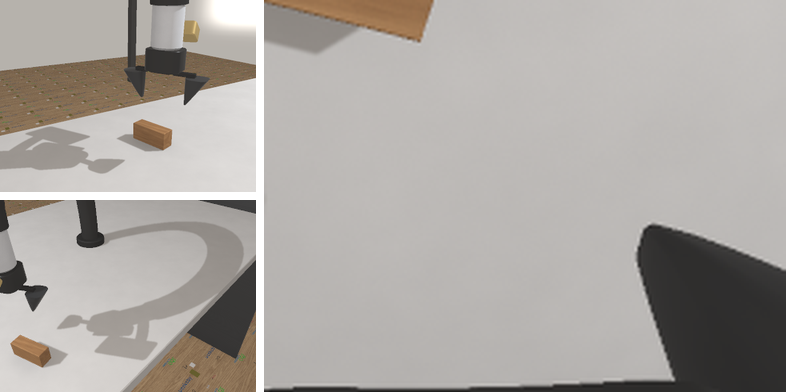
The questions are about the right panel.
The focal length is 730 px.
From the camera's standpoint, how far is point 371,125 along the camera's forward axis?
195mm

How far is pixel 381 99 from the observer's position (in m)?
0.191

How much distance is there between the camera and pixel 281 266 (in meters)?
0.217

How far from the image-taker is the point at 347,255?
0.219 m

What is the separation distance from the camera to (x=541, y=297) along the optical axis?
24.2cm
